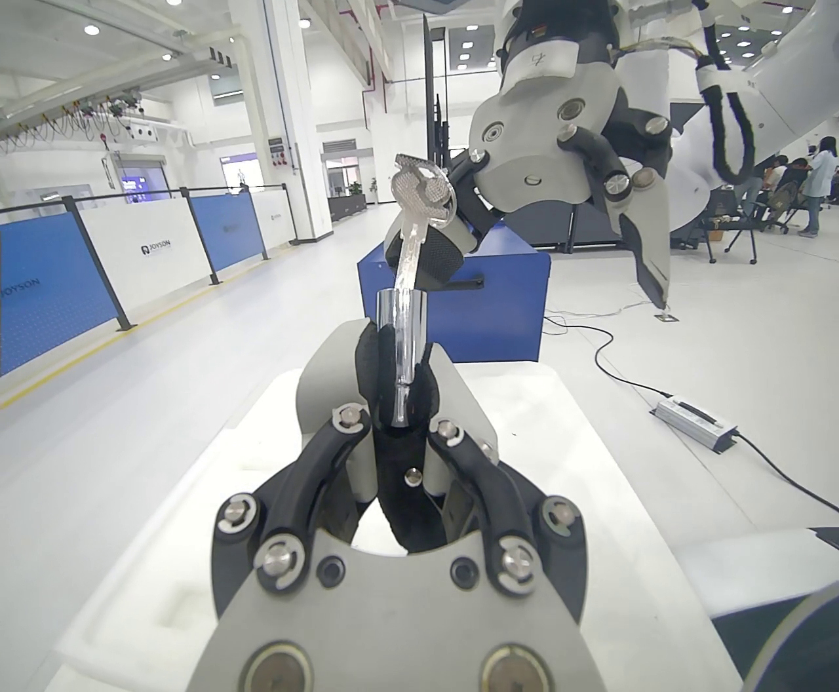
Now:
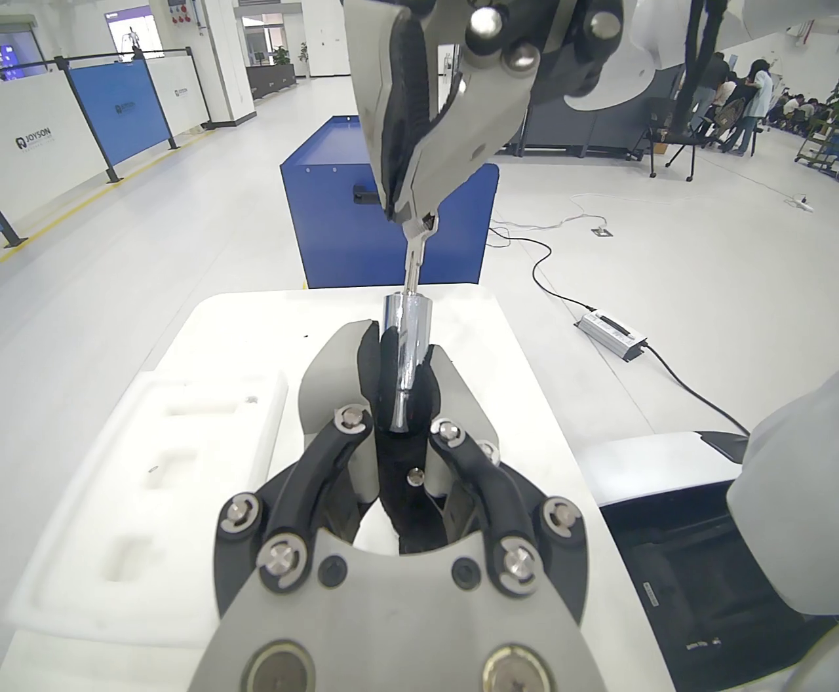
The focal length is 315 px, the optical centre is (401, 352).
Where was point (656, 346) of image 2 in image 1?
[749, 436]
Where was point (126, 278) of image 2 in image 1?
[212, 361]
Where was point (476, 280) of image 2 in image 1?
[535, 359]
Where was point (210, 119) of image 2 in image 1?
[296, 237]
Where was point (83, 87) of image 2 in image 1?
[199, 211]
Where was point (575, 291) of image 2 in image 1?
[646, 376]
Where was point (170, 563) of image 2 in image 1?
hidden
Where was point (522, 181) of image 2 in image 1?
[574, 273]
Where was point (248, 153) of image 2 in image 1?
[325, 262]
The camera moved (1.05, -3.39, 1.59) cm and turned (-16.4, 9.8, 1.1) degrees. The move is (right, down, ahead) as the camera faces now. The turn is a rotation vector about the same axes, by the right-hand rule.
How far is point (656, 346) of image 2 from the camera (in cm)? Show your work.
Same point in image 1: (749, 436)
Lens distortion: too large to triangulate
Estimated depth ≈ 141.8 cm
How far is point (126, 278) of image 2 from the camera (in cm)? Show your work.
Same point in image 1: (212, 361)
Lens distortion: too large to triangulate
Estimated depth ≈ 180.9 cm
